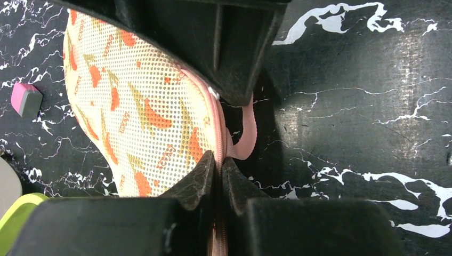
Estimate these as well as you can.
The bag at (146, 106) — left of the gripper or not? yes
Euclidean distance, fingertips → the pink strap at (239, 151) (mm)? 45 millimetres
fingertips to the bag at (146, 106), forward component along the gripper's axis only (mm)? 47 millimetres
